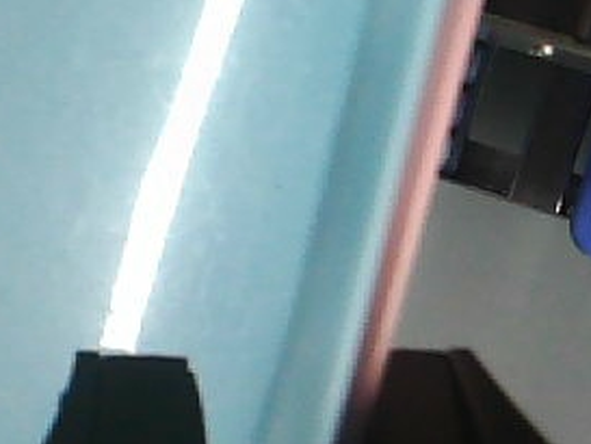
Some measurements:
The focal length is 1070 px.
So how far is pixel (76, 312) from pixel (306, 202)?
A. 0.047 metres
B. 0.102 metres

A. 0.047 metres

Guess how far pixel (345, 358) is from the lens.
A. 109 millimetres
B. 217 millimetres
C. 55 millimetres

A. 109 millimetres

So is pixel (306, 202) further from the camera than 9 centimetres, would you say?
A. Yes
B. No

A. Yes

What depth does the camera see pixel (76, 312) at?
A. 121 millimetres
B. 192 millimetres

B. 192 millimetres

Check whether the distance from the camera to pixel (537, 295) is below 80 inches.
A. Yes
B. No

A. Yes

